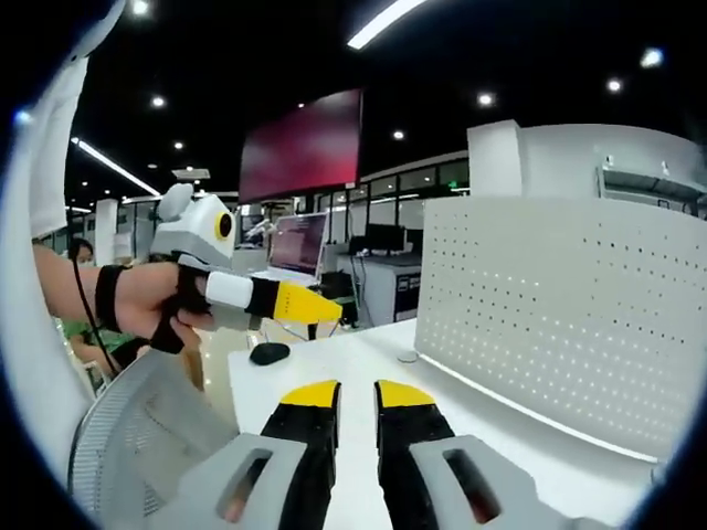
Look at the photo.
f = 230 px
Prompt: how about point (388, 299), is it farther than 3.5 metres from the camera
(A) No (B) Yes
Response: (A) No

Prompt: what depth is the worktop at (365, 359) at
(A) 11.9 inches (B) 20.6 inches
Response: (B) 20.6 inches

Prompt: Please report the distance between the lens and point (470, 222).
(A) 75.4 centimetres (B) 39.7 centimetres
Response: (B) 39.7 centimetres

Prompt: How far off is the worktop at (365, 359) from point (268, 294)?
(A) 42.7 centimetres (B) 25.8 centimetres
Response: (A) 42.7 centimetres

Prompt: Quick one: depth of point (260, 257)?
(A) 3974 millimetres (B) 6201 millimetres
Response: (A) 3974 millimetres

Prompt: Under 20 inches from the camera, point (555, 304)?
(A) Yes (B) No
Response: (A) Yes

